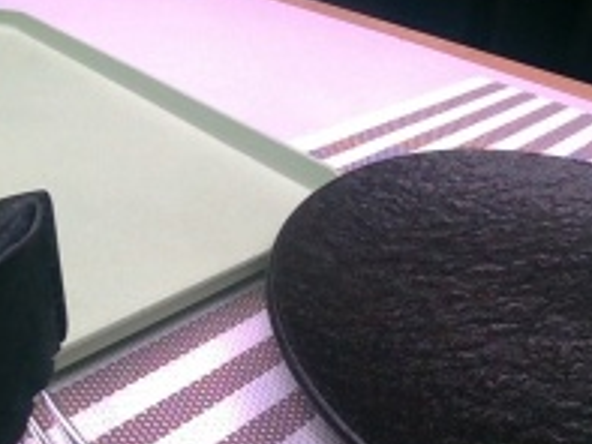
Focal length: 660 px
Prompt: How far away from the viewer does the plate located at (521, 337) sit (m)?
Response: 0.209 m

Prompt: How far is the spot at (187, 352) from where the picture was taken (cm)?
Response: 21.0 cm

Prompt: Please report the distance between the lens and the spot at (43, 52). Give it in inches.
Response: 17.4 in

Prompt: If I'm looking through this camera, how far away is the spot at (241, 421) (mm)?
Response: 187 mm

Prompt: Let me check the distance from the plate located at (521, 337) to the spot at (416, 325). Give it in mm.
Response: 34 mm

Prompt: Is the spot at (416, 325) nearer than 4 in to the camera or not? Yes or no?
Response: No

